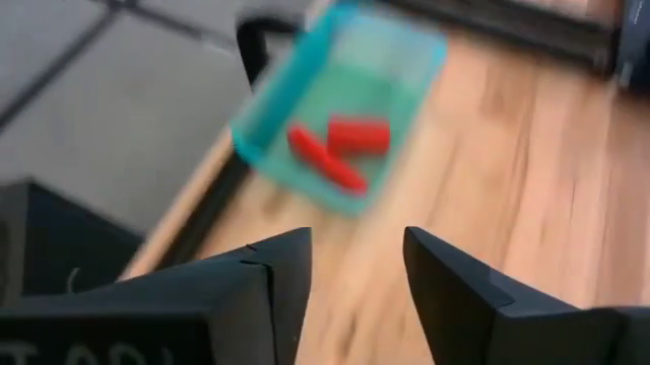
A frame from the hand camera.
**Planning a pinch grasp on the red bar block at (358,133): how wide is it?**
35 millimetres

**Give me the depth of the teal bin.**
357 millimetres

**Tell me how far into the scene the red bar block at (358,133) sits, measured from the camera.**
302 millimetres

**Whats the length of the red bar block at (358,133)**
57 millimetres

